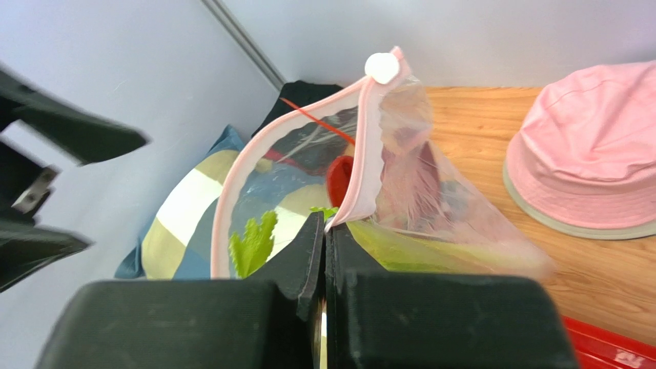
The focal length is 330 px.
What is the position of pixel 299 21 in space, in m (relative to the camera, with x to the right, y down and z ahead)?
(-0.054, -0.361, 0.733)

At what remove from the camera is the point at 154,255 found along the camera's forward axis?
701mm

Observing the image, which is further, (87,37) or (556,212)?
(87,37)

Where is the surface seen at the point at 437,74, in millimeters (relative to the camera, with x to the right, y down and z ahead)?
(237, -226, 683)

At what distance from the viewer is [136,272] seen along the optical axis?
77.7 cm

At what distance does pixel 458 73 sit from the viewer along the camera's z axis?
2.146 ft

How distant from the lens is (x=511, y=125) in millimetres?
584

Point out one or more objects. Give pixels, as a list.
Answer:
- zipper [360,146]
- lobster [339,177]

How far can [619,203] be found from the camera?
0.407 metres

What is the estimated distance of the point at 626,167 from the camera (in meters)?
0.372

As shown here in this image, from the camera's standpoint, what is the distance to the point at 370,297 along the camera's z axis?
3.3cm

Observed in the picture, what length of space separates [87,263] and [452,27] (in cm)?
88.5

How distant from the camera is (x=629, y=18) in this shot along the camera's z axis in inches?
17.15

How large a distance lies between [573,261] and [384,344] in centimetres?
53.8

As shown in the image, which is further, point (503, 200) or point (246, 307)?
point (503, 200)

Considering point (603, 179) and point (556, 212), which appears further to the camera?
point (556, 212)

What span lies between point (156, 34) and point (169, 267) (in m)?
0.516

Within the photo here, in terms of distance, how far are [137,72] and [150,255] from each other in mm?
405
